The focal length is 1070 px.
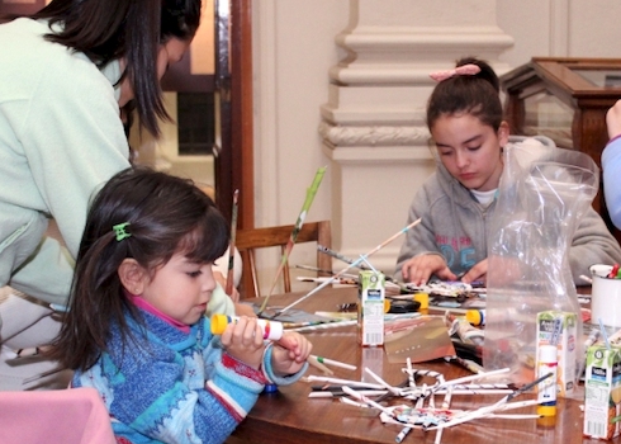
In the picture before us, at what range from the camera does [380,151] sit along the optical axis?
445 cm

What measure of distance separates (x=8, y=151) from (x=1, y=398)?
0.60m

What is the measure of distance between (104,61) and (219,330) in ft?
1.72

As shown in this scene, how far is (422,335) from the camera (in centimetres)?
206

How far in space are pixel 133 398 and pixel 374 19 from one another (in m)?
3.00

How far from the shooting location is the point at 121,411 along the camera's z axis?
1.70 metres

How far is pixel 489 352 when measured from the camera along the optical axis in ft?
6.09

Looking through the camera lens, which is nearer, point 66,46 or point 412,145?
point 66,46

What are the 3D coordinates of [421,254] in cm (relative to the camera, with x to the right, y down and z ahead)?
(28, 8, 269)

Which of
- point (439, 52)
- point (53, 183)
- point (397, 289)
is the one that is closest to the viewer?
point (53, 183)

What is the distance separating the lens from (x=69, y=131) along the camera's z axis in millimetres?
1698

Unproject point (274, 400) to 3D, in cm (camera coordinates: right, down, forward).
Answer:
(-6, 29, 173)

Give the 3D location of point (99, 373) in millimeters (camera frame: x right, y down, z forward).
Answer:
(-344, 247, 1744)

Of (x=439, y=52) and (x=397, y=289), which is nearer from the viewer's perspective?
(x=397, y=289)

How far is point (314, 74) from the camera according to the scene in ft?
15.3

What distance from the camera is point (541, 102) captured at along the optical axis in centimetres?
372

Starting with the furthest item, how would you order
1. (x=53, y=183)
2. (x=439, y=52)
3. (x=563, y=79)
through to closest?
(x=439, y=52)
(x=563, y=79)
(x=53, y=183)

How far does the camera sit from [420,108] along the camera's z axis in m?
4.41

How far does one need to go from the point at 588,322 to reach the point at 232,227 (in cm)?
75

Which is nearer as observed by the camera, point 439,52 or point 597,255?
point 597,255

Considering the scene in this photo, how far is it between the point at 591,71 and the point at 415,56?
3.11 ft

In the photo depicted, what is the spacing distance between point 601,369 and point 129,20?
3.16 feet

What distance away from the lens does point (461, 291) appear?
2.46 m
